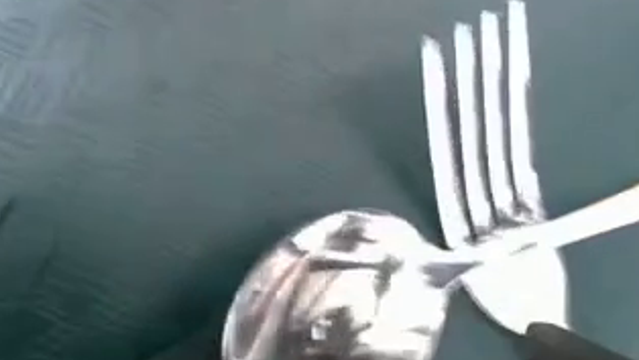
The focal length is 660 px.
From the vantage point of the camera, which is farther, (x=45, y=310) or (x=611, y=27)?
(x=611, y=27)

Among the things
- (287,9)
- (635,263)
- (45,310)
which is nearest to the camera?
(45,310)

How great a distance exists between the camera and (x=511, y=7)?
0.142 metres

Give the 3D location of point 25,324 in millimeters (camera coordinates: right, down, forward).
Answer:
(-45, 22, 99)

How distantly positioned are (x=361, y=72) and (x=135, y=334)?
6.3 cm

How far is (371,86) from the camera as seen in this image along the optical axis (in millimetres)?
127

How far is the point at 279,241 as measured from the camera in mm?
114

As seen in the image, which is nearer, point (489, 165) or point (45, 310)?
point (45, 310)

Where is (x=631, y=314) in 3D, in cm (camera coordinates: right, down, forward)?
(7.3, 3.2, 15.3)

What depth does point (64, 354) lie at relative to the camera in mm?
101

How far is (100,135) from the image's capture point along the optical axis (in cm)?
10.6

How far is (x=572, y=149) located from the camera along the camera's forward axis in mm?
147

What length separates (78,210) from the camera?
0.104 metres

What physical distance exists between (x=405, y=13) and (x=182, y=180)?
55mm

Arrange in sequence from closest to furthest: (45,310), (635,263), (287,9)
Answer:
1. (45,310)
2. (287,9)
3. (635,263)

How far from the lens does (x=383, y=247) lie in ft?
0.382

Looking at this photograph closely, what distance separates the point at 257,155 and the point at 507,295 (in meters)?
0.061

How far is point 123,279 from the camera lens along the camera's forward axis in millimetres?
106

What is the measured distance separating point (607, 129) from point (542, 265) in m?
0.037

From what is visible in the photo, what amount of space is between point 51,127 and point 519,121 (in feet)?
0.303

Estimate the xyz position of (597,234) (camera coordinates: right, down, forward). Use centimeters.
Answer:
(6.3, 1.3, 14.9)

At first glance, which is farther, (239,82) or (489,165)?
(489,165)

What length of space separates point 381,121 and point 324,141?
0.042 feet
